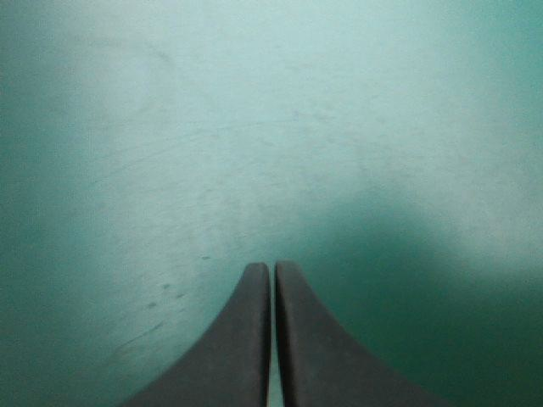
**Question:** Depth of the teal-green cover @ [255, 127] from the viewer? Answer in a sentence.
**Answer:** I'd say 0.325 m.

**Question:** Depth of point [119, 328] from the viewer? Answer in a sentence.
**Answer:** I'd say 0.250 m.

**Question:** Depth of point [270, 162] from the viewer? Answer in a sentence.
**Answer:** I'd say 0.317 m.

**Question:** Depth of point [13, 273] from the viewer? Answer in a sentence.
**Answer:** I'd say 0.247 m.

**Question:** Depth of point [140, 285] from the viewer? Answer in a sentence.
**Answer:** I'd say 0.263 m.

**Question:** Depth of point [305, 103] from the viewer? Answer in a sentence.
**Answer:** I'd say 0.345 m.

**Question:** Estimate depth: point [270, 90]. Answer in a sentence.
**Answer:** It's about 0.342 m away.

